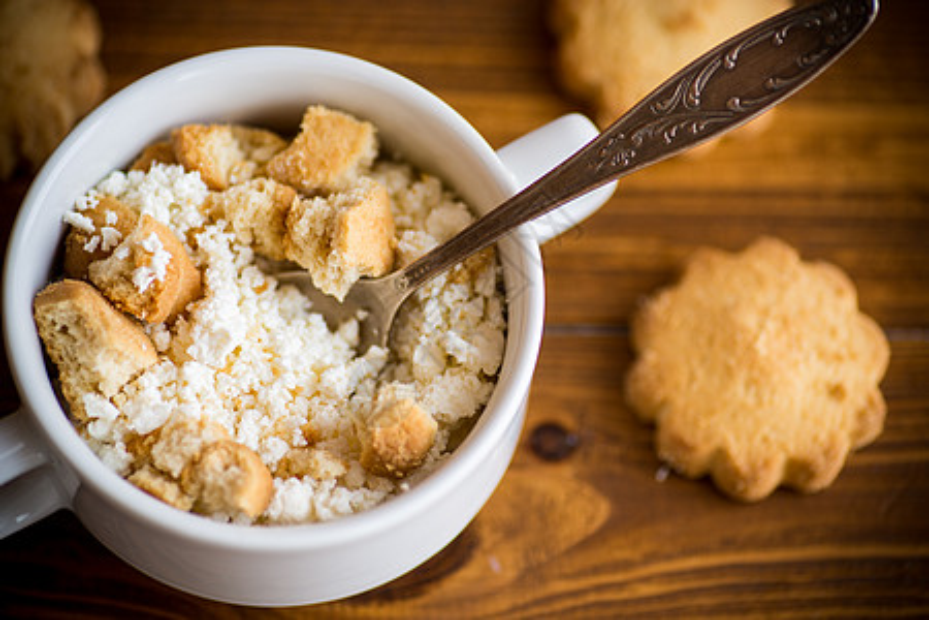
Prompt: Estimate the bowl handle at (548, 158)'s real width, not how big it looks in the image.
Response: 2.5 cm.

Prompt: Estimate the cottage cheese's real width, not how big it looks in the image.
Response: 9.0 cm.

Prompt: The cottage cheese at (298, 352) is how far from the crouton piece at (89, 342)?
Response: 4.5 cm.

